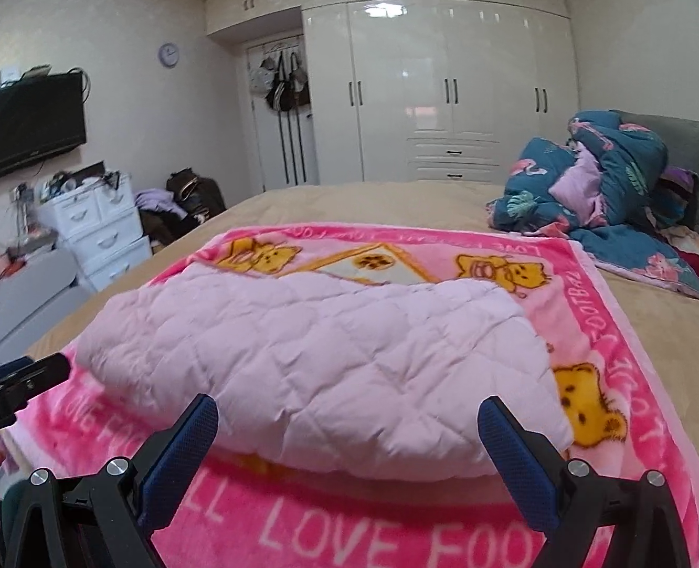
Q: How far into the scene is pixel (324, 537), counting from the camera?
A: The camera is 211 millimetres from pixel (324, 537).
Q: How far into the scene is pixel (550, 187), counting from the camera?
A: It's 864 millimetres away.
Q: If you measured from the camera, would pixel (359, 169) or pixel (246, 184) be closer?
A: Pixel (359, 169), it seems.
